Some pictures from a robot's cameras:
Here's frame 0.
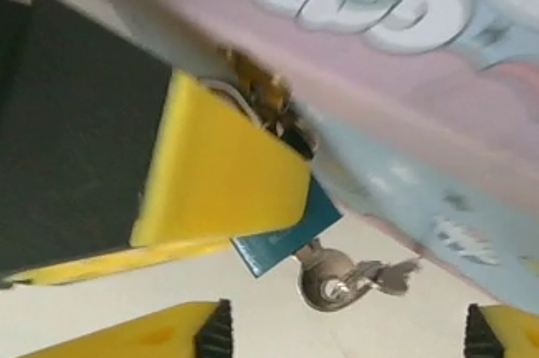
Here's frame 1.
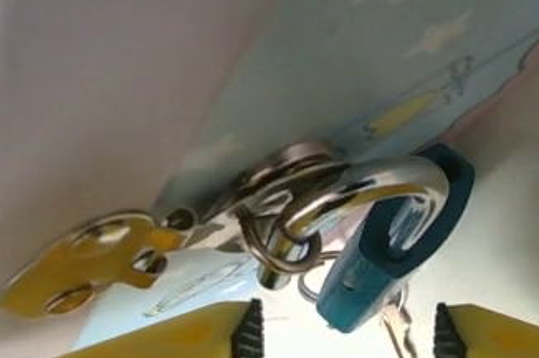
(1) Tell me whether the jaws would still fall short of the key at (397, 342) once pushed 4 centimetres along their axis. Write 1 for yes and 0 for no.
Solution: 0
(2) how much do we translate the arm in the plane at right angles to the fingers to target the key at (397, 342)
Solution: right 1.0 centimetres, then down 2.9 centimetres
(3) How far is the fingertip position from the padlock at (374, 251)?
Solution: 1.2 centimetres
